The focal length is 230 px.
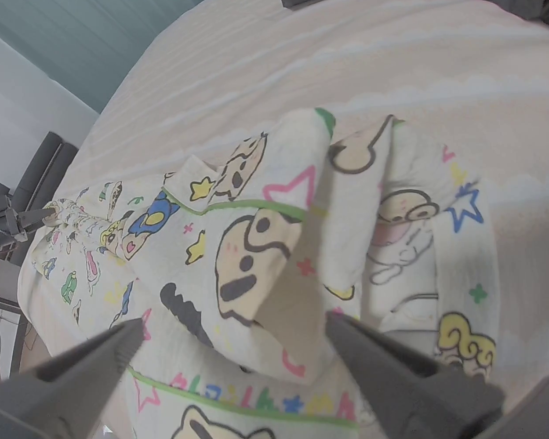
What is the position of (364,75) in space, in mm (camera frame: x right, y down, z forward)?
(77, -113, 161)

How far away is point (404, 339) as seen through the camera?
91 mm

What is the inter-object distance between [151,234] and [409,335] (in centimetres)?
16.1

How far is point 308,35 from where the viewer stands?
0.729ft

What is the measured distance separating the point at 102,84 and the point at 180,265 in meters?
2.347

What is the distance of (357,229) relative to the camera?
3.54 inches

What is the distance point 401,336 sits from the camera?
9.3cm

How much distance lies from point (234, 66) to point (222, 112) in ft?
0.331

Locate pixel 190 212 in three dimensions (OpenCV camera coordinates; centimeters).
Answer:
(-5.6, -0.5, 14.6)

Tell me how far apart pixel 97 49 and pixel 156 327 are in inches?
85.43

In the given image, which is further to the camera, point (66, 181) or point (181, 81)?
point (66, 181)

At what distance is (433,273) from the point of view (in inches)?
3.86

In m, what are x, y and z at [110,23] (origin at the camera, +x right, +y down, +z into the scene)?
(-1.092, -1.405, 0.983)

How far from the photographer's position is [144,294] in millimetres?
124

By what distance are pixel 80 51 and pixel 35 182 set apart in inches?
46.35

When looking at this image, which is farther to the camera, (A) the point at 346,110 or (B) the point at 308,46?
(B) the point at 308,46

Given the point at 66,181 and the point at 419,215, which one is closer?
the point at 419,215

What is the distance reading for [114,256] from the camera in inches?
6.40

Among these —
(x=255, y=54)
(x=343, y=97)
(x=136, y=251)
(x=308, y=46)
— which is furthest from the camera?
(x=255, y=54)

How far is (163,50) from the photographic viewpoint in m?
0.600

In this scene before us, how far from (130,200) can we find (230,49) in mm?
286

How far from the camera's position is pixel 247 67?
25.0 cm

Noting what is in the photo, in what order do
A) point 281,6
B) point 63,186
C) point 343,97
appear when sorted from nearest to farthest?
point 343,97 → point 281,6 → point 63,186
